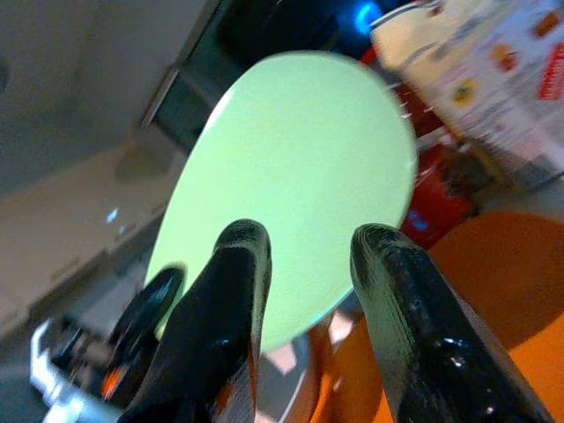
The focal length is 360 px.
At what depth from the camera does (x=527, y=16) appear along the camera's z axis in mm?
280

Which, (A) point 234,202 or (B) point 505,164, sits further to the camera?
(B) point 505,164

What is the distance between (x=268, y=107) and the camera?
0.932 feet

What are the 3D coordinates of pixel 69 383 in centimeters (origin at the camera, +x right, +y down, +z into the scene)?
(-13.4, 11.0, 22.2)

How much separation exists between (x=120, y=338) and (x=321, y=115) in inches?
8.35

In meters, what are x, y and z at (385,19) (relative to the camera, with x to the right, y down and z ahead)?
(0.110, -0.199, 0.372)

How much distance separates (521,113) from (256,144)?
9.28 inches

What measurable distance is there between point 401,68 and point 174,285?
0.958 ft

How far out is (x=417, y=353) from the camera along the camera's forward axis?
0.192ft

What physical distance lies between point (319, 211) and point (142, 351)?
0.524 feet

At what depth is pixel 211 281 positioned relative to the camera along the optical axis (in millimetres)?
68

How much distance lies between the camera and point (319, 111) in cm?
24.6

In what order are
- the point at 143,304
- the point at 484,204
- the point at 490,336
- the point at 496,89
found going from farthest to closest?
the point at 484,204, the point at 496,89, the point at 143,304, the point at 490,336

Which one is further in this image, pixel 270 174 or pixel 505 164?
pixel 505 164

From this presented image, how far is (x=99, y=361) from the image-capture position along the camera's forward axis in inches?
9.51

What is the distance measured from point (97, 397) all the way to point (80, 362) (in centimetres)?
2.8

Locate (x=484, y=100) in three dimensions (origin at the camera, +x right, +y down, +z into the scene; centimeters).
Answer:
(18.3, -9.8, 31.8)

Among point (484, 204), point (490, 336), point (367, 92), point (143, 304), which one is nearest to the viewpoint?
point (490, 336)

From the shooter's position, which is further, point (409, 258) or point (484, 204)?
point (484, 204)

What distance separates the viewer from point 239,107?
0.31 m

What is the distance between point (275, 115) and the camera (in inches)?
10.93

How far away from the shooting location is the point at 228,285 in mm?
66

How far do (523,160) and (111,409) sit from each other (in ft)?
1.27
